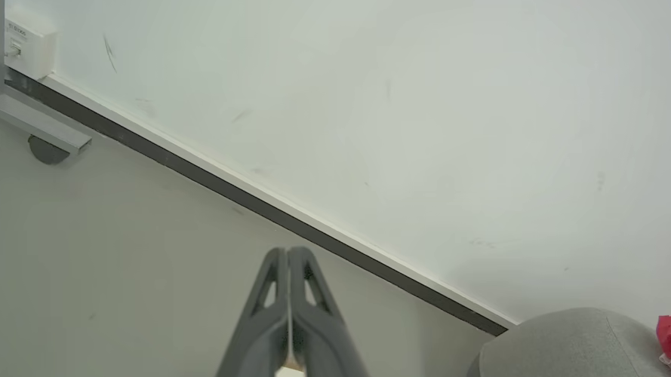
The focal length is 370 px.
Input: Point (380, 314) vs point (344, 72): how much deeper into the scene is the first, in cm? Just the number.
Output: 14.6
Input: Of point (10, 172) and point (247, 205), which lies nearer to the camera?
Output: point (10, 172)
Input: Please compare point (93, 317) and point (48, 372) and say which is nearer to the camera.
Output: point (48, 372)
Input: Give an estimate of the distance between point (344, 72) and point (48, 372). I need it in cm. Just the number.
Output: 62.3
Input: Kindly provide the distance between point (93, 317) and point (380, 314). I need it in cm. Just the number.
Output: 56.5
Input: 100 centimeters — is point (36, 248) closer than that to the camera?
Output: Yes.
